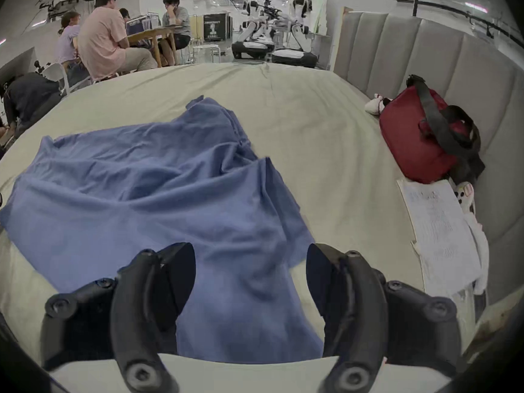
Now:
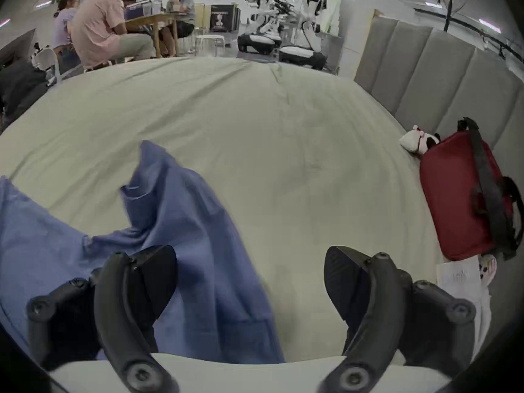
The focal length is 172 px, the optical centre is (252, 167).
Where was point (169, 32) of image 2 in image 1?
[168, 44]
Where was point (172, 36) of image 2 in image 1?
[170, 48]
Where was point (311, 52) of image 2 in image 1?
[301, 53]
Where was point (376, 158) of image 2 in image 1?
[338, 116]
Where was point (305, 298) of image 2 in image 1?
[281, 176]
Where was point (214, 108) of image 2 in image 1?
[219, 94]
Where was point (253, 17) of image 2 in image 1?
[245, 24]
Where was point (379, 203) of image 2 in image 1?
[337, 137]
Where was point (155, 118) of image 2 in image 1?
[179, 102]
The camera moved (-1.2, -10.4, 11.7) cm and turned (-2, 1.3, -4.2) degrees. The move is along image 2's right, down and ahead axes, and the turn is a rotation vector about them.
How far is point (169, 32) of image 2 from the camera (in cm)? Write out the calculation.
Match in image 1: (168, 44)
Lens distortion: too large to triangulate
Depth ~ 151.1 cm
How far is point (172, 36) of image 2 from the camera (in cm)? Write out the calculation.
Match in image 1: (170, 48)
Lens distortion: too large to triangulate
Depth ~ 157.8 cm
